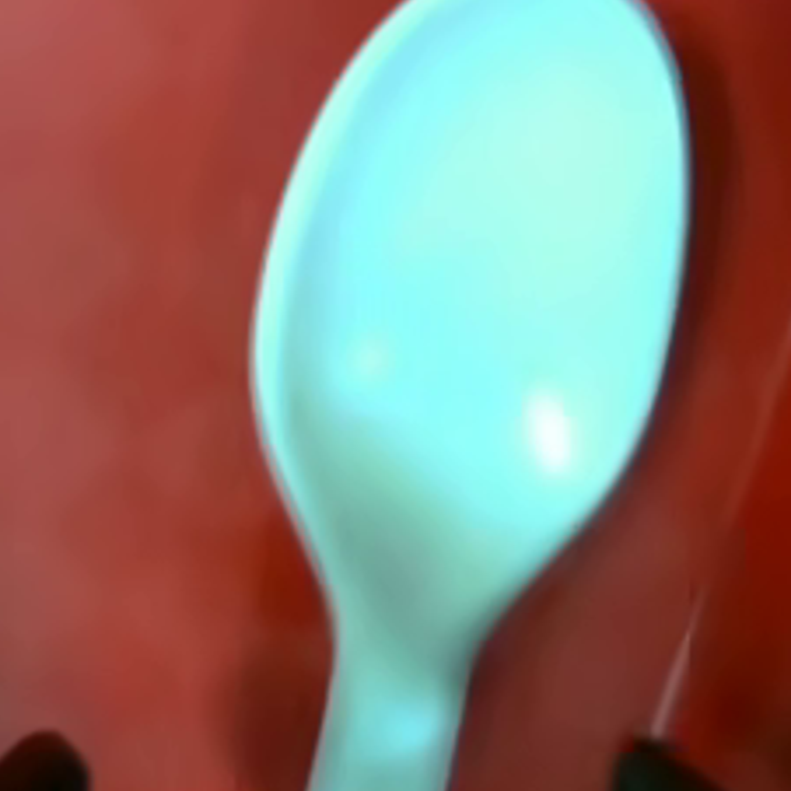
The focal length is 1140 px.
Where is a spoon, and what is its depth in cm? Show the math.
Location: (481, 218)
Opposite edges: (264, 445), (585, 517)
Apparent span = sqrt((585 - 264)^2 + (517 - 445)^2) = 329 px
True span ≈ 2.7 cm
Depth = focal length * true span / apparent span = 1140 * 2.7 / 329 = 9.4 cm
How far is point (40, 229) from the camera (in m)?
0.100
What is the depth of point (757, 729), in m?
0.107
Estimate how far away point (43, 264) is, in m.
0.101
